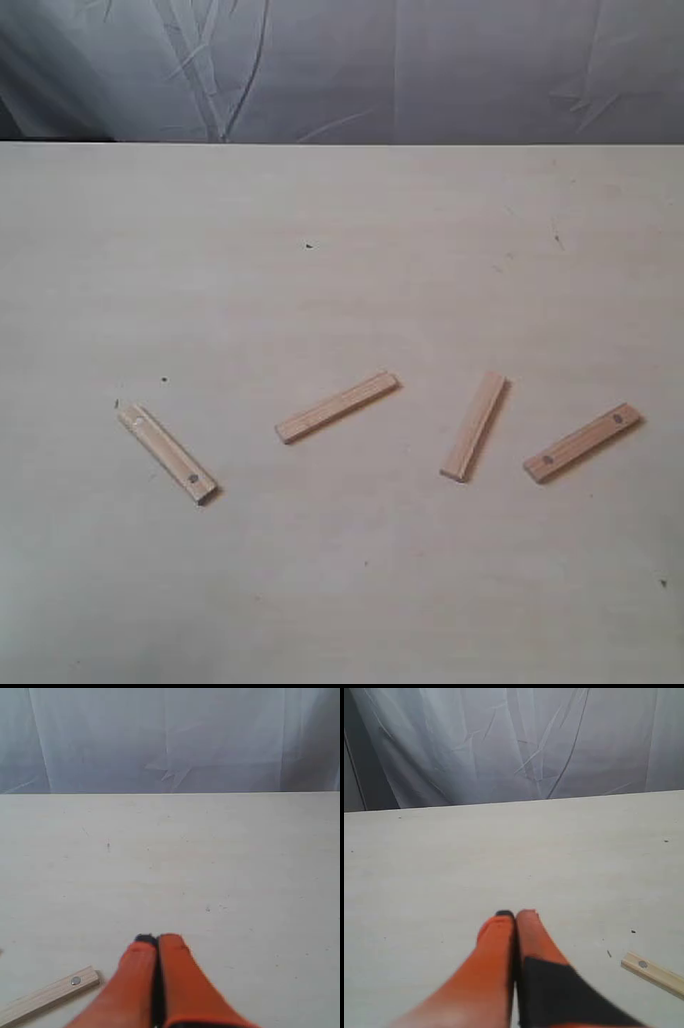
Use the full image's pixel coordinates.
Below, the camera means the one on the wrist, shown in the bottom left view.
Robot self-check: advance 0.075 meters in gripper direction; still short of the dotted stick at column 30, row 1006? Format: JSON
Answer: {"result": true}
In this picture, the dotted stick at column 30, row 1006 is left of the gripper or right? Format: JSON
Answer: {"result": "left"}
